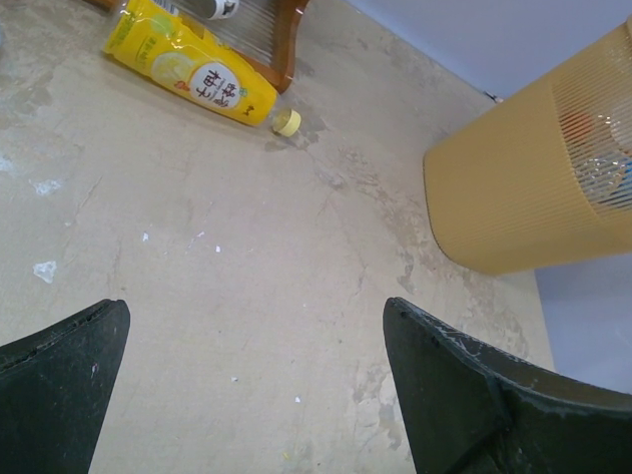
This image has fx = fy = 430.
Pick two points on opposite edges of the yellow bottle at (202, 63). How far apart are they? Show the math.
True span: about 21.3 cm
Opposite edges: (116, 15), (300, 119)
Apparent span = sqrt((300 - 116)^2 + (119 - 15)^2) = 211 px
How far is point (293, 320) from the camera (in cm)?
44.4
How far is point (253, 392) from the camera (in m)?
0.40
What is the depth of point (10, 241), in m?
0.32
